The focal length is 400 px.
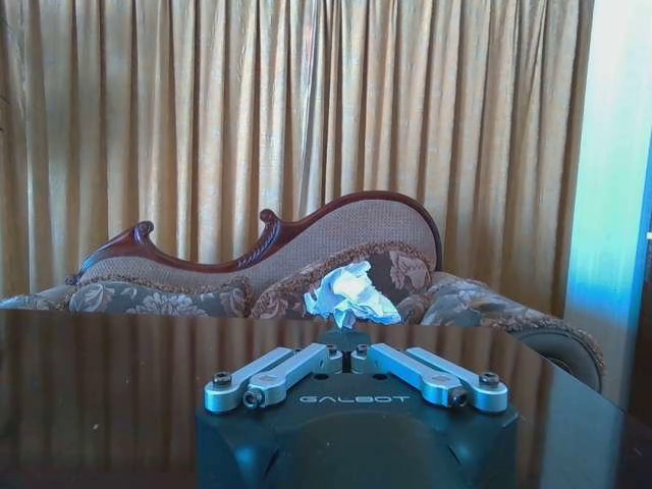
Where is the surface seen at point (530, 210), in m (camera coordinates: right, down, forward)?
(1.276, -0.228, 2.429)

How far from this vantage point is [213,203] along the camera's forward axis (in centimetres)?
231.2

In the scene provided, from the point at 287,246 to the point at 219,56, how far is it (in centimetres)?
122.8

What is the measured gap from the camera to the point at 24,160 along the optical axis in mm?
2270

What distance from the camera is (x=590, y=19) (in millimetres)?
2283

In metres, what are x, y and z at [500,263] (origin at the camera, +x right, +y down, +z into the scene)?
(1.078, 0.095, 2.395)

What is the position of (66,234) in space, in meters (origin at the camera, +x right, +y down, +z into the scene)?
(-1.512, -0.076, 2.345)

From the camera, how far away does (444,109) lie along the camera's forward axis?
2.339m

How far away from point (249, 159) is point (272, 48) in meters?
0.640

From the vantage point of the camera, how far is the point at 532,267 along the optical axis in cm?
244.7

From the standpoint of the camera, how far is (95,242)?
235.9 centimetres

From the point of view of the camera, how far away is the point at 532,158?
2396mm

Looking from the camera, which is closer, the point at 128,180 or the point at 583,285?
the point at 583,285

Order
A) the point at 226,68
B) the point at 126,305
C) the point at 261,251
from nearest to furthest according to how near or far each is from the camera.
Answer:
the point at 126,305 < the point at 261,251 < the point at 226,68

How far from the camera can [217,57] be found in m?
2.245

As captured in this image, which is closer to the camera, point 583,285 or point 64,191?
point 583,285

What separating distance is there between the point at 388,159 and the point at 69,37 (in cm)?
193.3

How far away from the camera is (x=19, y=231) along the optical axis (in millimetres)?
2314

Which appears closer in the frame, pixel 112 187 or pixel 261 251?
pixel 261 251

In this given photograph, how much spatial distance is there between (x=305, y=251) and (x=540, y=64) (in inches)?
73.21

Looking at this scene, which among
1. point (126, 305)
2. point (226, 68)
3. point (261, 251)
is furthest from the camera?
point (226, 68)

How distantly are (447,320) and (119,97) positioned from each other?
2.188 metres

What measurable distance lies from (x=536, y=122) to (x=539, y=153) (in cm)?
18.3
